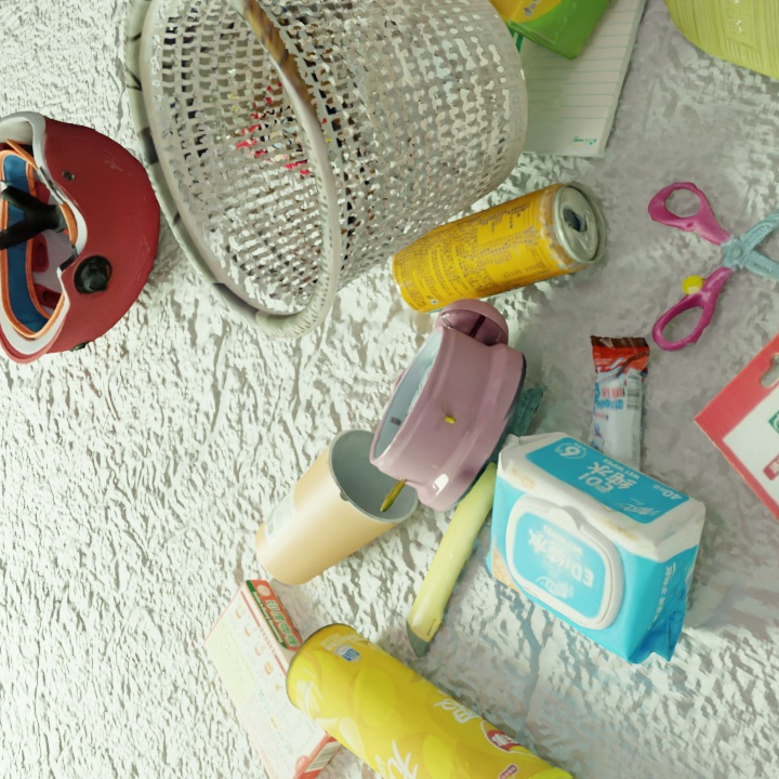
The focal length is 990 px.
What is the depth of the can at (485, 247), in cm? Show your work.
Edge pixels: (396, 284), (602, 215)
Physical size across the view ~ 14.7 cm
Size in pixels = sqrt((602 - 396)**2 + (284 - 215)**2) = 217 px
Distance = focal length * physical size / size in pixels = 990 * 14.7 / 217 = 67.1 cm
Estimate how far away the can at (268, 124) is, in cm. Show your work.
Edge pixels: (255, 80), (298, 177)
Physical size across the view ~ 8.9 cm
Size in pixels = sqrt((298 - 255)**2 + (177 - 80)**2) = 106 px
Distance = focal length * physical size / size in pixels = 990 * 8.9 / 106 = 83.1 cm
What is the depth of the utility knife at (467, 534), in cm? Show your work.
Edge pixels: (528, 388), (412, 647)
Physical size across the view ~ 19.5 cm
Size in pixels = sqrt((528 - 412)**2 + (647 - 388)**2) = 284 px
Distance = focal length * physical size / size in pixels = 990 * 19.5 / 284 = 68.0 cm
